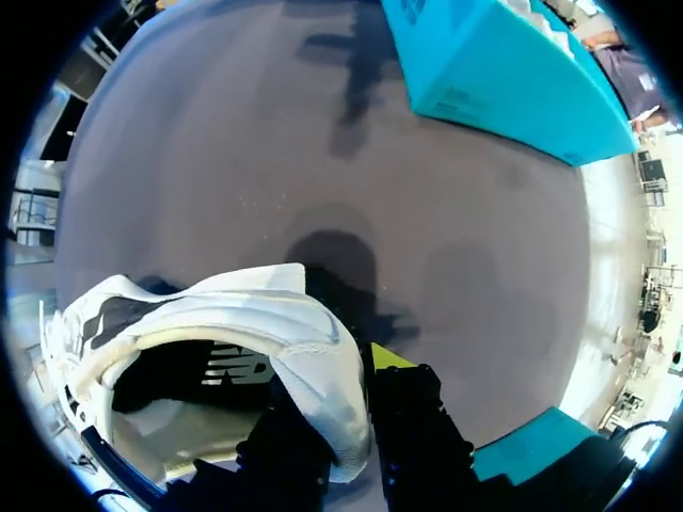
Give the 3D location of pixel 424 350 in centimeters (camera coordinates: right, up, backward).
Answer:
(5.9, -7.7, -18.0)

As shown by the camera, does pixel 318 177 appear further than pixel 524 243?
No

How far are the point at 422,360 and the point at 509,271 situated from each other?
0.404ft

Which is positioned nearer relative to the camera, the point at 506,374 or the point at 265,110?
the point at 265,110

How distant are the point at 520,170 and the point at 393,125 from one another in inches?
5.99

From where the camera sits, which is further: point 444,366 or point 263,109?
point 444,366

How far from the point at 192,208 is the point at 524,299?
0.337 metres

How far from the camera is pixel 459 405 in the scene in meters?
0.191

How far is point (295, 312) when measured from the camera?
0.084m

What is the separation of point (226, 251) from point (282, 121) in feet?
0.386

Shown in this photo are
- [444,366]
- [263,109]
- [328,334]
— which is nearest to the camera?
[328,334]

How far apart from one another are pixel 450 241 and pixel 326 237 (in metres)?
0.103

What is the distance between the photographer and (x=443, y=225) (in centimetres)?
17.6

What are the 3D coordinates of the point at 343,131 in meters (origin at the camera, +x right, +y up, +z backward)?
(-0.011, 0.107, -0.162)

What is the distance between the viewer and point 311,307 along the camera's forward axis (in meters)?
0.091

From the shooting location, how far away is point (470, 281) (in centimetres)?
18.2

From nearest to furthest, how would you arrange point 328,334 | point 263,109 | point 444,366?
1. point 328,334
2. point 263,109
3. point 444,366

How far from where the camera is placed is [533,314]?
0.646 ft

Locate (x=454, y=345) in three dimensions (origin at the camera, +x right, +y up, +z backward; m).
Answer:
(0.090, -0.076, -0.184)

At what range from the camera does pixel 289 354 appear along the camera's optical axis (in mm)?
63

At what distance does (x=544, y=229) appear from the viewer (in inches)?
7.62

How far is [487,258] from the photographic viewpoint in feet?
0.602

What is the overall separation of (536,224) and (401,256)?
173mm
